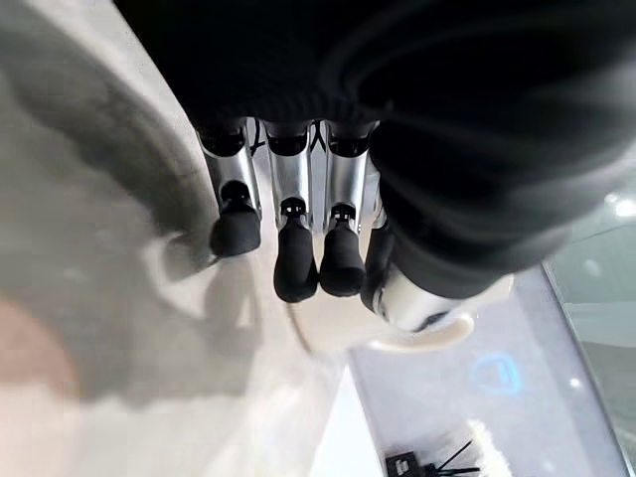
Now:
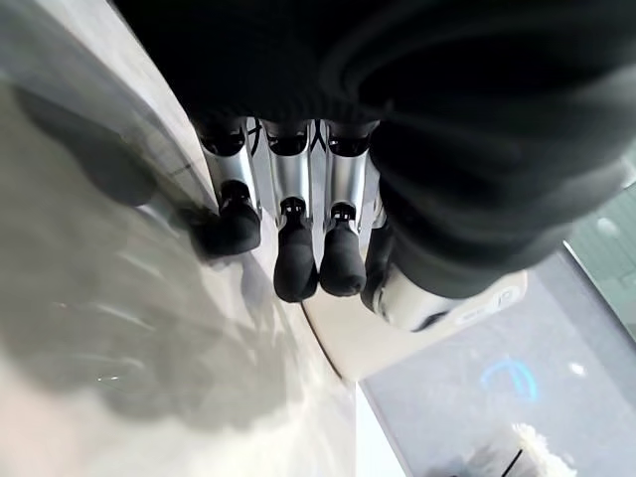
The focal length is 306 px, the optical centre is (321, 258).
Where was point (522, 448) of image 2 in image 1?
[471, 440]
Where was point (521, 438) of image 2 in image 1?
[472, 432]
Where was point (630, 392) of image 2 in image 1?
[579, 412]
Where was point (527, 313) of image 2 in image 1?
[502, 331]
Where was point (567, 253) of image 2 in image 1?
[550, 286]
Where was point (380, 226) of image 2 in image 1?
on the gripper
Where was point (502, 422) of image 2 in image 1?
[462, 417]
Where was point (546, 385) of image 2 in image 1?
[506, 393]
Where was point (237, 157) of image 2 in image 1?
on the gripper
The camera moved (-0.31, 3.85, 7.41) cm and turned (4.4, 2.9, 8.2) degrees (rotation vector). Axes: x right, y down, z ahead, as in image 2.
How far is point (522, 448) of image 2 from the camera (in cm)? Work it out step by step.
In image 1: (471, 440)
Lens distortion: small
With the camera's turn undone = (471, 440) rotated by (-4.4, -2.9, -8.2) degrees = (485, 445)
Parallax in x = 485 - 522 = -37 px
Pixels from centre = 485 - 321 = 164 px
Depth = (focal length * move right - pixels from centre * move ahead) / parallax = (306 * (-0.31) - 164 * 7.41) / (-37) = (-94.86 - 1215.24) / (-37) = -1310.1 / (-37) = 35.4 cm
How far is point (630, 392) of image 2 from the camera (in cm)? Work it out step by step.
In image 1: (579, 412)
Lens distortion: too large to triangulate
Depth: about 40.0 cm
